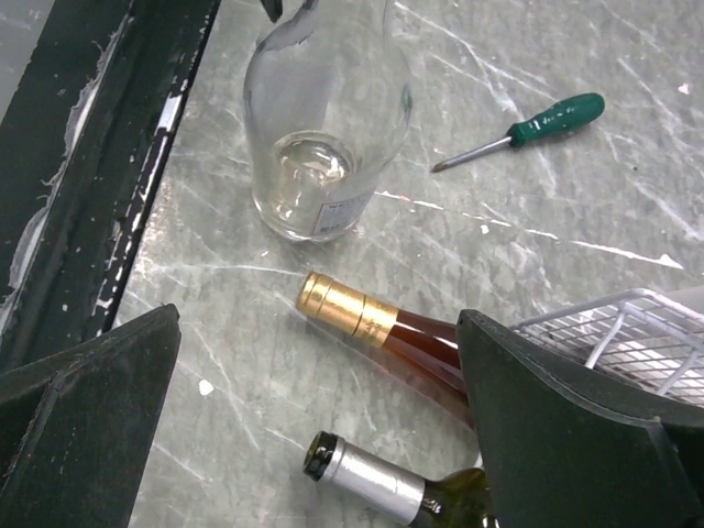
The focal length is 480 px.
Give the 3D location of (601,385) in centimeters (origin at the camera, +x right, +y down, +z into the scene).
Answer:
(4.5, 2.2, 8.8)

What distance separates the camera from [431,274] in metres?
0.37

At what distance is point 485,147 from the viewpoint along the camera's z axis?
39.9 centimetres

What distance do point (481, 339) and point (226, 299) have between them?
248 mm

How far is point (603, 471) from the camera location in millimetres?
69

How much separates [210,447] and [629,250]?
365 millimetres

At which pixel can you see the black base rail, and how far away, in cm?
(95, 165), 34.5 cm

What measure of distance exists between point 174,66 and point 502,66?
284mm

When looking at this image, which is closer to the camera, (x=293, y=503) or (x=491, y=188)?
(x=293, y=503)

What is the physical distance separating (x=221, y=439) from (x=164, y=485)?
4.5 cm

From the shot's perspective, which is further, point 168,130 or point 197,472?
point 168,130

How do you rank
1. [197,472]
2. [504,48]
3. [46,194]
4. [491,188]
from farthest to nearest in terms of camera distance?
[504,48] → [491,188] → [46,194] → [197,472]

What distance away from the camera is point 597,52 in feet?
1.49

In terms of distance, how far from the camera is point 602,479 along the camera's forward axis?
0.07 metres

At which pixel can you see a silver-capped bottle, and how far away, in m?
(375, 482), 0.275 m

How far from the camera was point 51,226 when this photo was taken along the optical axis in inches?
12.93

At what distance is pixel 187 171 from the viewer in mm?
358

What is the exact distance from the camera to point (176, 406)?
1.040 ft

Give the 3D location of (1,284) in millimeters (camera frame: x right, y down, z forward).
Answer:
(-238, 14, 312)

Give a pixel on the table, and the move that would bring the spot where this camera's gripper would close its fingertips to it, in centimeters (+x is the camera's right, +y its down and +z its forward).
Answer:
(265,352), offset (-5.0, 4.5, 18.7)
